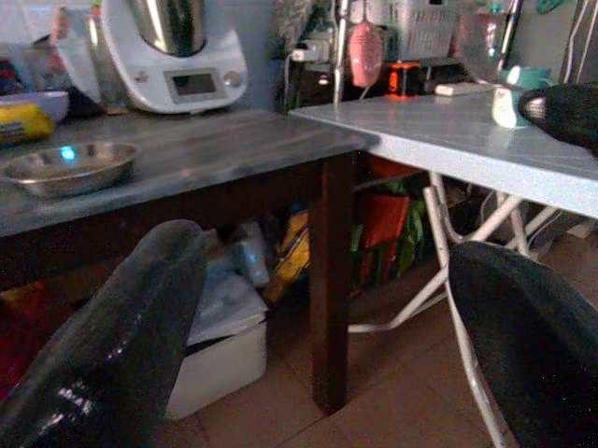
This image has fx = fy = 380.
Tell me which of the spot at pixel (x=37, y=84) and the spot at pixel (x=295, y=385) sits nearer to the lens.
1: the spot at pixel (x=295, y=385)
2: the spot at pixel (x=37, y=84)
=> 2
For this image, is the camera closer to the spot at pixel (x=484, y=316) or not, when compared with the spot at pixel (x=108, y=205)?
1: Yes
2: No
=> 1
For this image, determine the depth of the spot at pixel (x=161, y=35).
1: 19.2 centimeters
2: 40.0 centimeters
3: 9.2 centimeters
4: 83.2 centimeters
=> 4
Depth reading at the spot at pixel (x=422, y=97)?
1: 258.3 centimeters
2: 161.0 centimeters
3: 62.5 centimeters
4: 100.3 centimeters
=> 4
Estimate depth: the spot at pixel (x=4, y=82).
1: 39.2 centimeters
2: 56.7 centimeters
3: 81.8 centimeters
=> 3
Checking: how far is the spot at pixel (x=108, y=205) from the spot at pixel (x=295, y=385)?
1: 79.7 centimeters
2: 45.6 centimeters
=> 1
